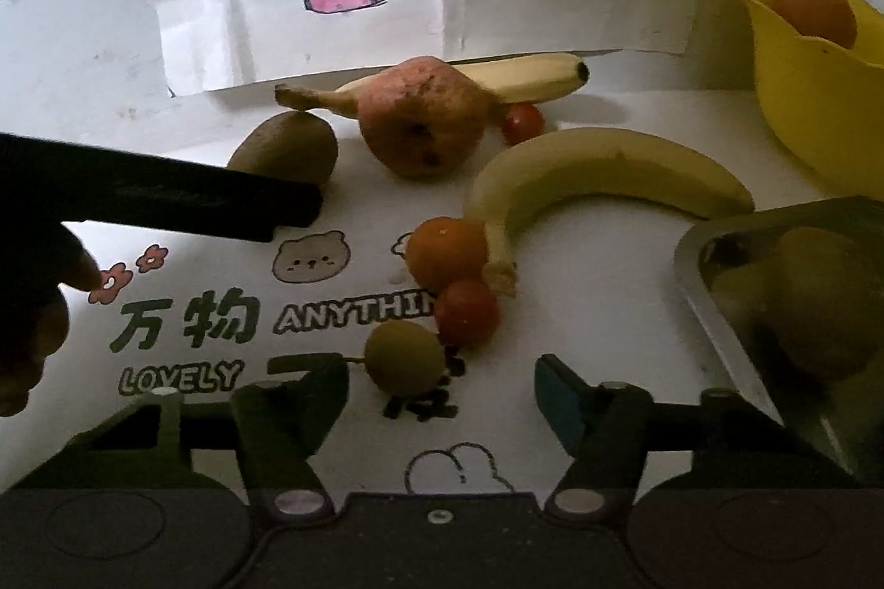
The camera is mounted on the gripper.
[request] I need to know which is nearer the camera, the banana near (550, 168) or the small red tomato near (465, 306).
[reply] The small red tomato is nearer.
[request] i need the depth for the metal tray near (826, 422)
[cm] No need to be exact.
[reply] That's 14 cm.
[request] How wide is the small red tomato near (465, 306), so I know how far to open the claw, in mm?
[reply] Looks like 24 mm.
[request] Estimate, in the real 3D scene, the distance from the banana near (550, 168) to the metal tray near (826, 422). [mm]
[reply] 172 mm or so.
